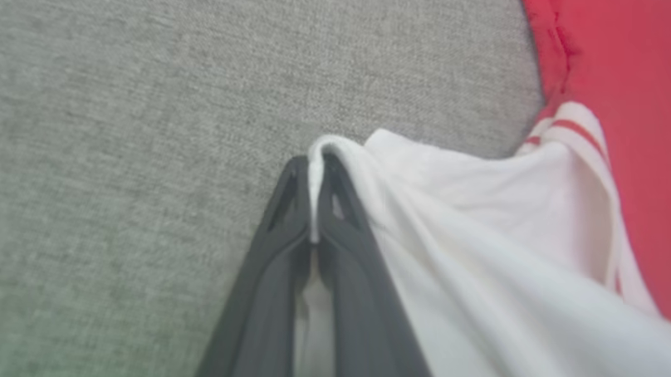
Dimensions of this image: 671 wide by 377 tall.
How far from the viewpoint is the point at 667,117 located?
140mm

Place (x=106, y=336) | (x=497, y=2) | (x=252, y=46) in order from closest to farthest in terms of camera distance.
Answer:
1. (x=106, y=336)
2. (x=252, y=46)
3. (x=497, y=2)

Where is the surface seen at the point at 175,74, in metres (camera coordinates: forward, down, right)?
(0.102, -0.030, -0.042)

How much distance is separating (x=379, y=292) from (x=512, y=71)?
96 millimetres

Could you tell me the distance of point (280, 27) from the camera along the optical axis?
114 mm

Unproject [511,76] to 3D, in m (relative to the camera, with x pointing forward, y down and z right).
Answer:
(0.129, -0.037, 0.058)

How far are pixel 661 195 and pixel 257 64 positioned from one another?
0.128 meters

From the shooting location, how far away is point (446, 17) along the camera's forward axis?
133mm

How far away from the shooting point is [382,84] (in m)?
0.116

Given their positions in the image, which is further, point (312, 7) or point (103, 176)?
point (312, 7)

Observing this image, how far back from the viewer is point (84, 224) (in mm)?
87

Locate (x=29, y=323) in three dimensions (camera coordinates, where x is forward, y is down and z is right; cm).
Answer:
(8.0, 2.7, -6.0)

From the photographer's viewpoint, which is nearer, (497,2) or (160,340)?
(160,340)

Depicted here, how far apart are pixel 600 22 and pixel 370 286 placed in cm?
14.9

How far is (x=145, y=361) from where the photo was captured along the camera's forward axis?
0.083 m

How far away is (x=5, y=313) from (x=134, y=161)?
0.038 metres

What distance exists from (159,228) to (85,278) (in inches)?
0.67

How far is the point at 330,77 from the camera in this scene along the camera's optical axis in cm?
11.2

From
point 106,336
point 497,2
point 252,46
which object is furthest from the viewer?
point 497,2

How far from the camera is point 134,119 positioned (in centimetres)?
9.5

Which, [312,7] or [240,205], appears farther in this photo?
[312,7]

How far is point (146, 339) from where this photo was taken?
8.4cm
